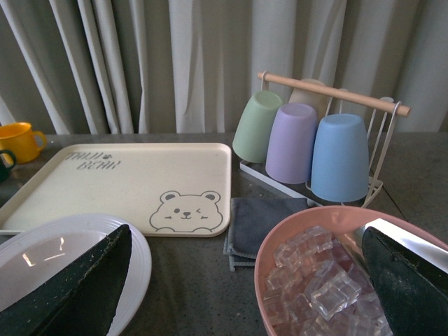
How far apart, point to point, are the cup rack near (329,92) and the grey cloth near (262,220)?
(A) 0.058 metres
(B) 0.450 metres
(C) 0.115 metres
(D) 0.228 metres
(D) 0.228 metres
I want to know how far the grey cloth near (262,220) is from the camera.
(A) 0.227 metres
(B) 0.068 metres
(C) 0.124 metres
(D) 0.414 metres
(D) 0.414 metres
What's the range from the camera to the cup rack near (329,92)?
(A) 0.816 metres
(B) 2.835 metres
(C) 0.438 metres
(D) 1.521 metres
(C) 0.438 metres
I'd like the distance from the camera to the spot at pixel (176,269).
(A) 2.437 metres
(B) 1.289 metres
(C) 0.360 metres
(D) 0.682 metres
(C) 0.360 metres
